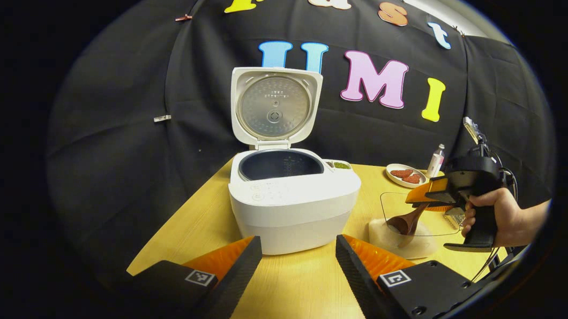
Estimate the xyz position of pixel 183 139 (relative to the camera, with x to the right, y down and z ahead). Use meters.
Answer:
(-0.546, -0.124, 0.810)

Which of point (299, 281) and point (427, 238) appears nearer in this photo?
point (299, 281)

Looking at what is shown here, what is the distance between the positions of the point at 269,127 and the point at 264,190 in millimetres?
271

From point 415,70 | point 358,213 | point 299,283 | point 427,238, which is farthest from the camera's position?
point 415,70

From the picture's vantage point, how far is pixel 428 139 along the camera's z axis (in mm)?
735

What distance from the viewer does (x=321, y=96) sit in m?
0.746

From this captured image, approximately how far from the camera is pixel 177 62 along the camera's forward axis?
62.6 cm

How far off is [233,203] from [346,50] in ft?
2.845

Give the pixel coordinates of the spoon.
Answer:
(405, 222)

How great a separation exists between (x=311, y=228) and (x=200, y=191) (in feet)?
1.380

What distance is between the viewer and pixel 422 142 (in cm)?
75.1

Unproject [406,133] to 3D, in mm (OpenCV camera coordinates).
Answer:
(665, -170, 754)

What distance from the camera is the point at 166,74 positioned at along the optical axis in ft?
2.040

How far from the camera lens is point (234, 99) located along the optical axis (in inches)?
15.65

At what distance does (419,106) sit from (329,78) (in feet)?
1.773

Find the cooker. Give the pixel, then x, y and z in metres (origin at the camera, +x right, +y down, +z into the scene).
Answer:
[293, 200], at (0.013, 0.067, 0.241)

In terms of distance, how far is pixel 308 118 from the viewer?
484 mm

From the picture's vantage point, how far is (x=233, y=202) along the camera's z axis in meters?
0.249
